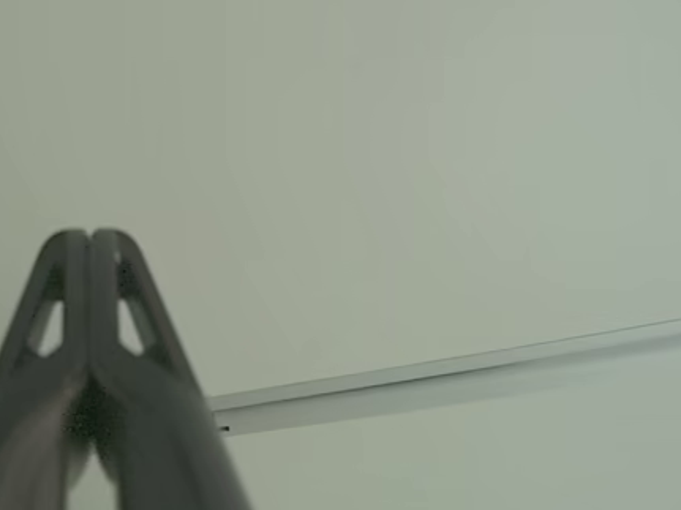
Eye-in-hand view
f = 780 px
(1) Which one is less deep in the scene, pixel (214, 338) or pixel (70, 67)?
Solution: Pixel (70, 67), I think.
(2) Based on this photo, what's the distance between pixel (459, 101) and pixel (30, 225) in inches?
Solution: approx 15.9 inches
(3) Length of the straight line joining pixel (519, 321) and pixel (70, 67) in inches?
Solution: Roughly 21.7 inches in a straight line.
(4) How far does the camera sit from pixel (45, 133) in inches?
Solution: About 25.2 inches from the camera.
(5) Along the viewing direction, how far away is pixel (609, 165) in inches?
Solution: Maybe 31.8 inches.
(6) Distance from pixel (609, 165) to pixel (214, 338) in inches?
Solution: Somewhere around 16.3 inches.
(7) Which is farther out, pixel (519, 321) or pixel (459, 101)?
Solution: Pixel (519, 321), I'd say.
